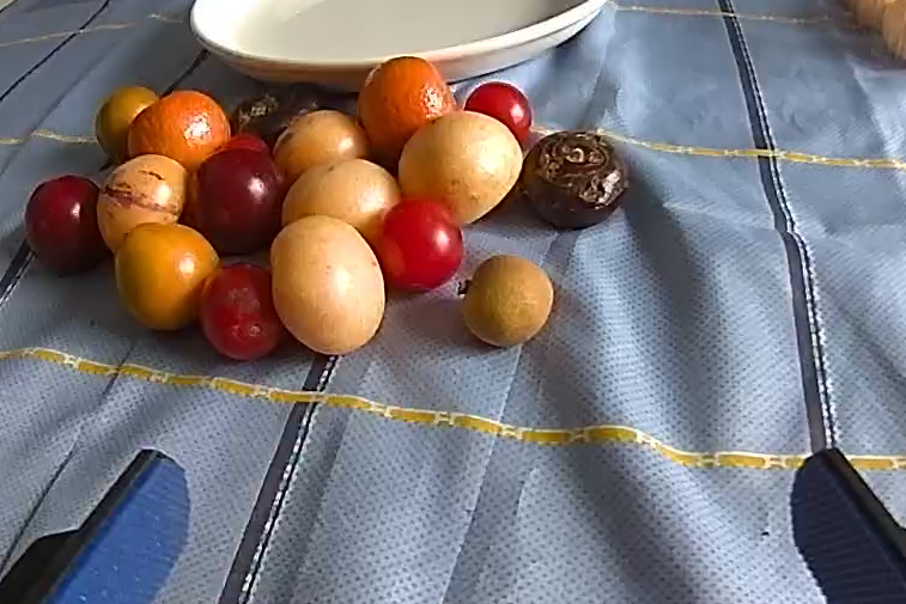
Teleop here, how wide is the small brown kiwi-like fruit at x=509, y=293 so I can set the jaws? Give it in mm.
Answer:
28 mm
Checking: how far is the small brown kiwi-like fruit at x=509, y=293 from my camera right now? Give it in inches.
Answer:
9.1 in
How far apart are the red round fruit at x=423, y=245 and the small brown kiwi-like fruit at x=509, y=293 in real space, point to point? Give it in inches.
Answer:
1.5 in
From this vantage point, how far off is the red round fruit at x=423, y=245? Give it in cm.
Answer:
24.9 cm
